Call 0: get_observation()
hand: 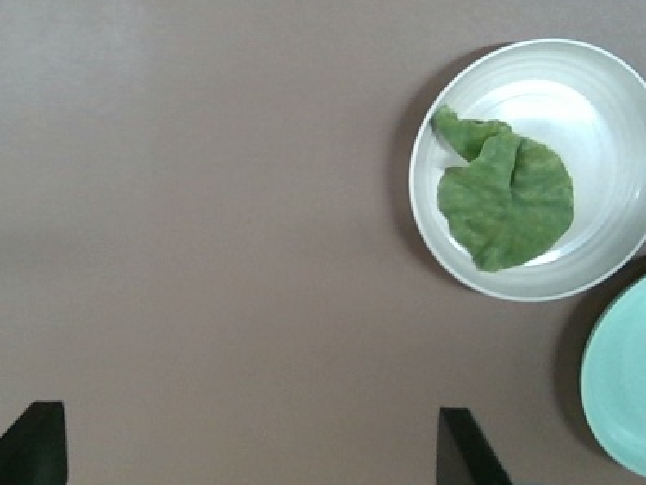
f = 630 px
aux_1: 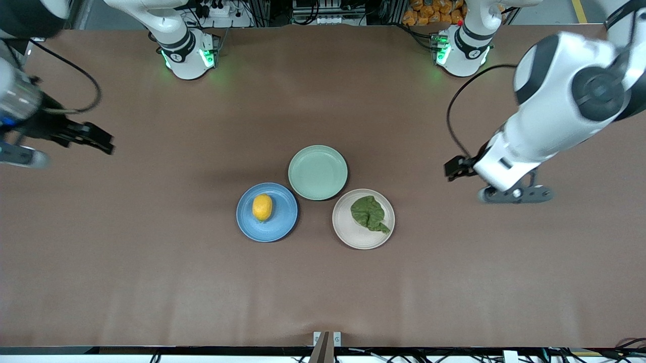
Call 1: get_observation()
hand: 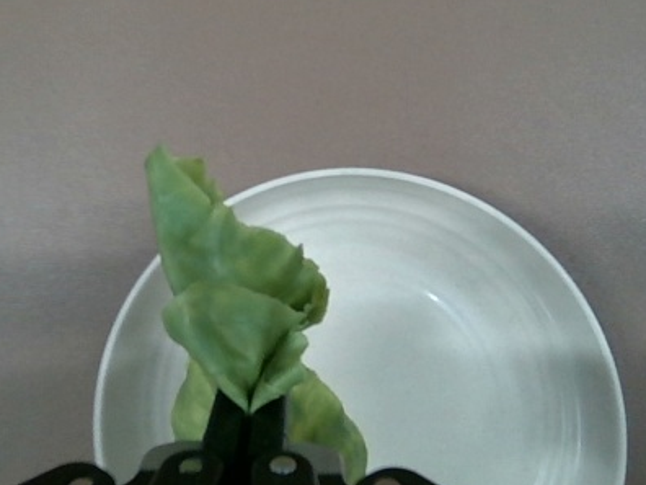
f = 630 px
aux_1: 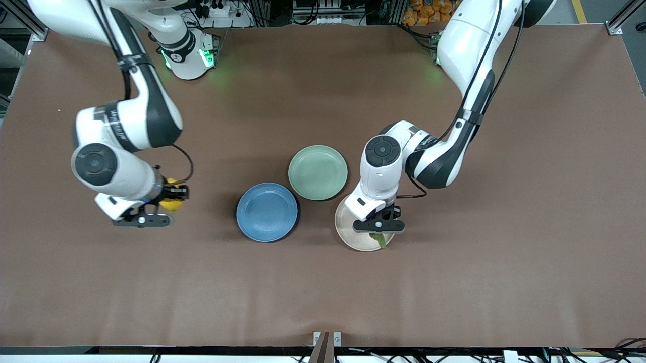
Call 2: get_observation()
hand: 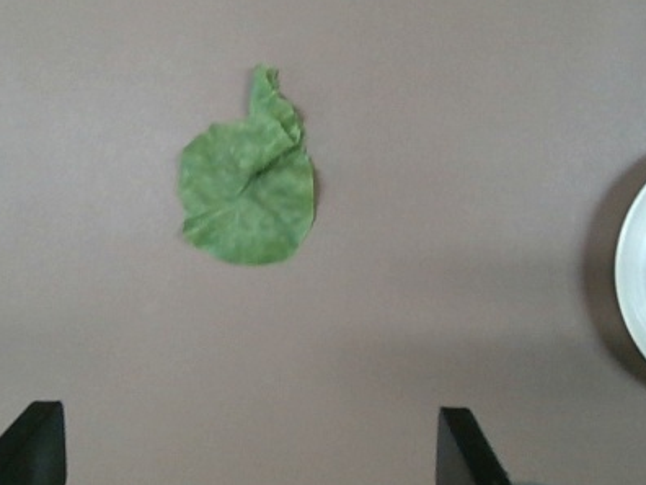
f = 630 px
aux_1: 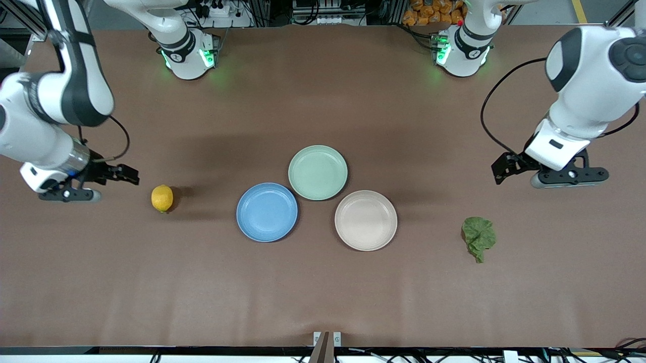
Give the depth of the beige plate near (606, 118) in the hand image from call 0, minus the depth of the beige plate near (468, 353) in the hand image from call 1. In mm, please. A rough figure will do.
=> 227
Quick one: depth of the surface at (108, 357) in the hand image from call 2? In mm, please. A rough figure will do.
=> 479
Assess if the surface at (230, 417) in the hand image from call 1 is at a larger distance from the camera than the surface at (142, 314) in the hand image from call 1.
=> no
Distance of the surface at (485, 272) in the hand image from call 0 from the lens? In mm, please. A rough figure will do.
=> 501
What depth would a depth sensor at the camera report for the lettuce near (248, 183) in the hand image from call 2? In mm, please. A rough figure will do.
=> 467
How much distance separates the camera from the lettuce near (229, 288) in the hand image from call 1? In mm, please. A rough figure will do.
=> 146
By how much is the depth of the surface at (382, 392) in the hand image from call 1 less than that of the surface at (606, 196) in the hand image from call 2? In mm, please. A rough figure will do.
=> 219
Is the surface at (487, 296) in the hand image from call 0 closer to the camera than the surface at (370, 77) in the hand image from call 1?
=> no
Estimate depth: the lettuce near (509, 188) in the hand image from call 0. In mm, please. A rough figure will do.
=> 479
